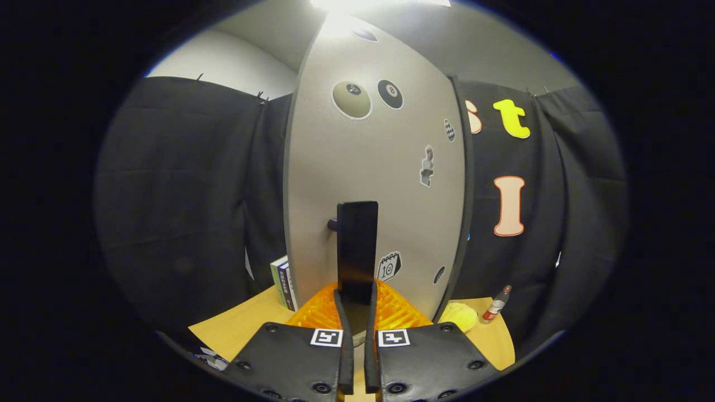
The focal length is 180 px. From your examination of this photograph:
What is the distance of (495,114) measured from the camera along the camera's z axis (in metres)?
0.593

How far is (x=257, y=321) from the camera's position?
491mm

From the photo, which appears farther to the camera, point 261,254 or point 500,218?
point 261,254

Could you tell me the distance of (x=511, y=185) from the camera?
0.605 metres

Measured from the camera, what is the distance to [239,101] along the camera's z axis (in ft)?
2.434

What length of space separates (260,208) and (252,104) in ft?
2.539

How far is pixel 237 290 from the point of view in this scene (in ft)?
2.638

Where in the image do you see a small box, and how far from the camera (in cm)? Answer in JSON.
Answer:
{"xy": [284, 282], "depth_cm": 57.3}

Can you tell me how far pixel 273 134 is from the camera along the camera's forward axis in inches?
32.52

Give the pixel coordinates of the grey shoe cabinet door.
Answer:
[385,184]

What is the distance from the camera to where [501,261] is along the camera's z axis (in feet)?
2.130

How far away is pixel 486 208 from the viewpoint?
2.184 ft

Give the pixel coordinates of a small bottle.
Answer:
[495, 304]

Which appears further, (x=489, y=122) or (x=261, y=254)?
(x=261, y=254)

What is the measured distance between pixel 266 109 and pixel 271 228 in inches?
32.12

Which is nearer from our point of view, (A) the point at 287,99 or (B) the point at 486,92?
(B) the point at 486,92

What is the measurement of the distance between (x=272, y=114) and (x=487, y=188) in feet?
3.901

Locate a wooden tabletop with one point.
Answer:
(245, 329)

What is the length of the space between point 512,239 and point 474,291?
13.55 inches

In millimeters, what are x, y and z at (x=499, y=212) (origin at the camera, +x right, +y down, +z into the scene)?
(611, 21, 645)

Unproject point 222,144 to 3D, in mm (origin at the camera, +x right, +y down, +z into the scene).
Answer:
(-762, -399, 728)
